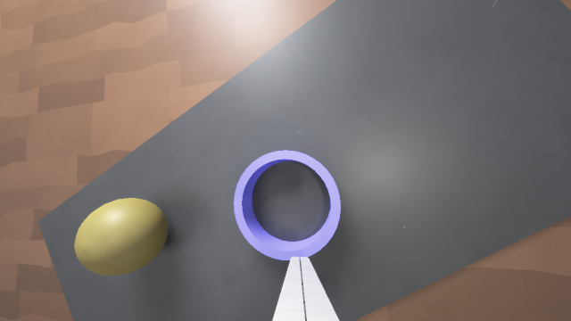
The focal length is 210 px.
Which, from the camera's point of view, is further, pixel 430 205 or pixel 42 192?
pixel 42 192

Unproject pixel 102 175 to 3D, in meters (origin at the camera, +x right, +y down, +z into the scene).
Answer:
(-0.216, 0.017, 0.242)

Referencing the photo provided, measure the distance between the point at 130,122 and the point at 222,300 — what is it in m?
0.221

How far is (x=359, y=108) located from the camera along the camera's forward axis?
18.8 centimetres

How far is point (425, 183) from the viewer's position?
173 mm

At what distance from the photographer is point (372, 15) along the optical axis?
190 millimetres

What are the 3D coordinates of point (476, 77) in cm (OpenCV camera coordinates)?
(15.8, -6.9, 17.0)

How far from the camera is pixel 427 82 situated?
6.98 inches

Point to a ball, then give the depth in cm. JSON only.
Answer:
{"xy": [120, 236], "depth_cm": 16.3}

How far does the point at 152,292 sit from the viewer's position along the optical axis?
0.219 meters

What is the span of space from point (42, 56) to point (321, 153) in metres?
0.393

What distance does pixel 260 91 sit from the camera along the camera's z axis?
0.208m

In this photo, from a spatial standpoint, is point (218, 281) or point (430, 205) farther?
point (218, 281)

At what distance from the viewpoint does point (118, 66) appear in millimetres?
249

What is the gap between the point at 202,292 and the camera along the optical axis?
0.208 meters

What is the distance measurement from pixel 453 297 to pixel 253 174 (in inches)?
7.52

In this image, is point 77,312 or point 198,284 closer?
point 198,284

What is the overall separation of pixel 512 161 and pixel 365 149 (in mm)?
110
